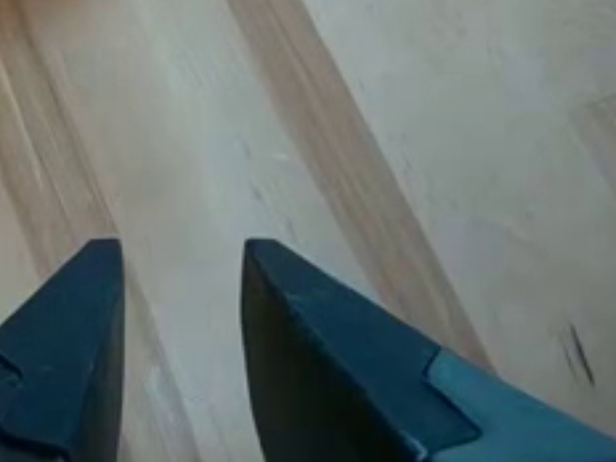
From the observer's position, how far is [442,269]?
0.23 m

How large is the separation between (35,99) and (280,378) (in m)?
0.17

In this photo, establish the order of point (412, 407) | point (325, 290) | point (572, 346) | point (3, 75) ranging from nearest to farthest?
1. point (412, 407)
2. point (325, 290)
3. point (572, 346)
4. point (3, 75)

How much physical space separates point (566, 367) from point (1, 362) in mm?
172

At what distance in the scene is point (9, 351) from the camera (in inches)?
2.88

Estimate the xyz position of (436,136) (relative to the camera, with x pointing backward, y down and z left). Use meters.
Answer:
(-0.232, -0.025, -0.032)

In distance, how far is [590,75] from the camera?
231mm

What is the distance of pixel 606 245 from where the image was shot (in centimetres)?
22.4

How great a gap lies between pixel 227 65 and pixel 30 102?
0.06 meters

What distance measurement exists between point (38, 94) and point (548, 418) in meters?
0.20

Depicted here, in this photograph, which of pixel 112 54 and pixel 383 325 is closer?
pixel 383 325

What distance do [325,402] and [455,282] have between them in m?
0.14

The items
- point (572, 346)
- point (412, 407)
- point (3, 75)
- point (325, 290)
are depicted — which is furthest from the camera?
point (3, 75)

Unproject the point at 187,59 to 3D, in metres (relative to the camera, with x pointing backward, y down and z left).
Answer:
(-0.242, -0.049, 0.034)

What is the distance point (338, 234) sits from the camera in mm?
230

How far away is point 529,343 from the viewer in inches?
8.74

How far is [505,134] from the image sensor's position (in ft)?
0.76

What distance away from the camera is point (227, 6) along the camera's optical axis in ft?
0.80

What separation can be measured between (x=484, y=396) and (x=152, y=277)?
6.58 inches

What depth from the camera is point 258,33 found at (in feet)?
0.79

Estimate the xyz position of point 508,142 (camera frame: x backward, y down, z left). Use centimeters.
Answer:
(-23.0, -2.3, -4.9)

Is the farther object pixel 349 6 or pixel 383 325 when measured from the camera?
pixel 349 6

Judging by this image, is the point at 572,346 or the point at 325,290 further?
the point at 572,346
